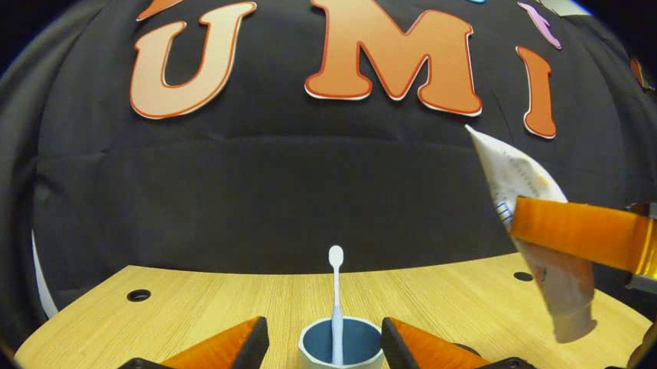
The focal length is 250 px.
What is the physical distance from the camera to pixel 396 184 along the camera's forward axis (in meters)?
0.50

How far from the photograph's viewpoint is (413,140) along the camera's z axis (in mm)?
489

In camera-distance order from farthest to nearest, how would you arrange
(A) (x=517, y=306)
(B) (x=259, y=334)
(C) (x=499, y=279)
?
(C) (x=499, y=279), (A) (x=517, y=306), (B) (x=259, y=334)

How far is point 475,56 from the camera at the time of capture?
1.599 feet

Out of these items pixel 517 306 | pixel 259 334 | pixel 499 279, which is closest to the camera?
pixel 259 334

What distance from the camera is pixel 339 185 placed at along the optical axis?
0.49 m

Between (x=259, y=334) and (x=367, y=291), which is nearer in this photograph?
(x=259, y=334)

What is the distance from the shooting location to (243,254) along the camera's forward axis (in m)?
0.50

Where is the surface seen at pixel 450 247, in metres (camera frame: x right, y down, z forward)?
(0.313, 0.173, 0.551)

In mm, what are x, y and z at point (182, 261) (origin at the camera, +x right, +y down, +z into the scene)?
(-356, 201, 489)

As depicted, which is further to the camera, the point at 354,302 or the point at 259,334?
the point at 354,302

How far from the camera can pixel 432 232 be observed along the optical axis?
53.6 centimetres

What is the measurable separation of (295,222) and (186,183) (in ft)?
0.84

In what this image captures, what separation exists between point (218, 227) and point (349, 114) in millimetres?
381

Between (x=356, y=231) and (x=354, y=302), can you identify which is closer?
(x=354, y=302)

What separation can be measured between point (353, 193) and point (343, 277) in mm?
214

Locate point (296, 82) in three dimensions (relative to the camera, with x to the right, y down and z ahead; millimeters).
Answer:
(-61, -231, 445)

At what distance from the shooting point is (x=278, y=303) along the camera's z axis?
0.39 meters

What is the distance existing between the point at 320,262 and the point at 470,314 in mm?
343

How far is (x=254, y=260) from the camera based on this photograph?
504 mm

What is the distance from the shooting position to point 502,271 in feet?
1.54

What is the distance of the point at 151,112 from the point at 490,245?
3.113 feet

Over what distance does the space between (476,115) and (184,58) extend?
0.69 m
